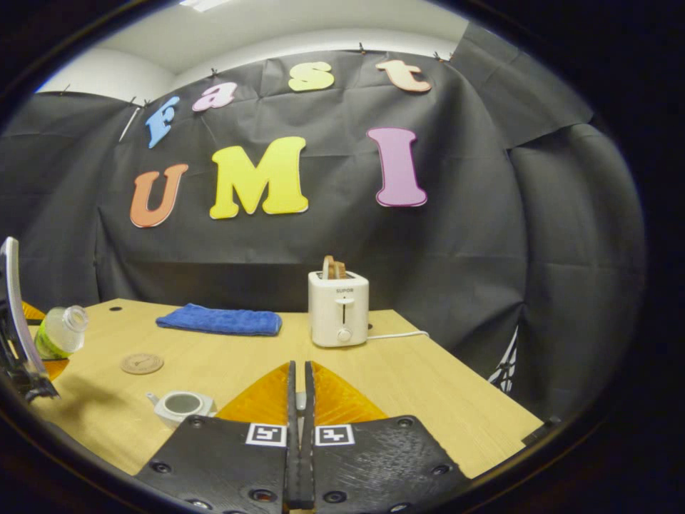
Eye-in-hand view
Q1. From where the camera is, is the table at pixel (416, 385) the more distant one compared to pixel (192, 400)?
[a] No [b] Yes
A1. b

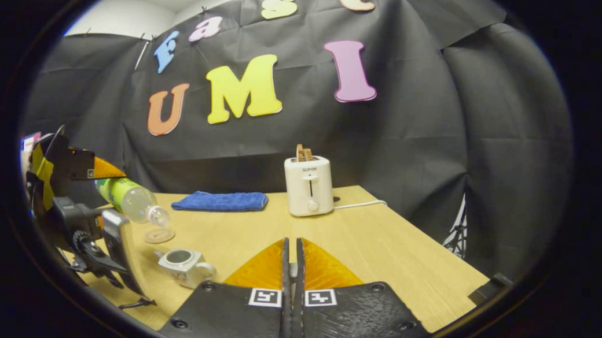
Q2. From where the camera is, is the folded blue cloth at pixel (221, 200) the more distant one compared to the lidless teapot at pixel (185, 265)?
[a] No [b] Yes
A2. b

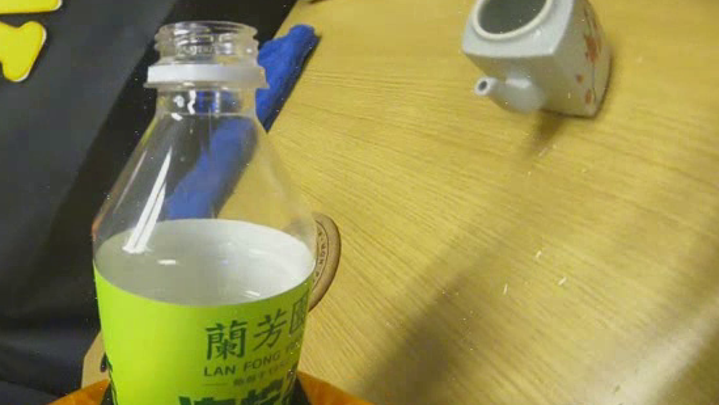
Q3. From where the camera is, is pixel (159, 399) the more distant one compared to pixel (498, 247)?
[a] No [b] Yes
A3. a

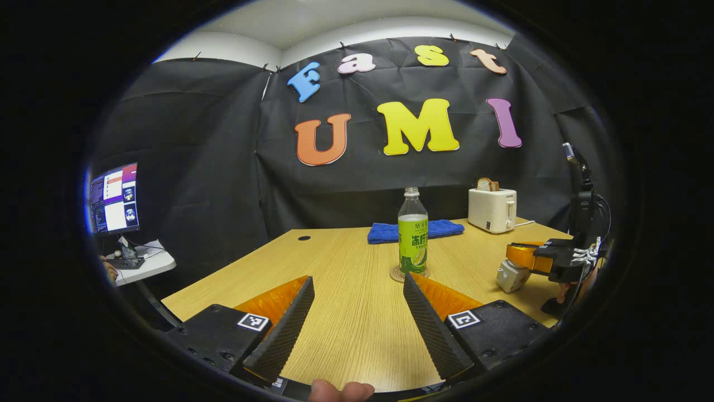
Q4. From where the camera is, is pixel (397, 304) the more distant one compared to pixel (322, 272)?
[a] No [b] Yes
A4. a

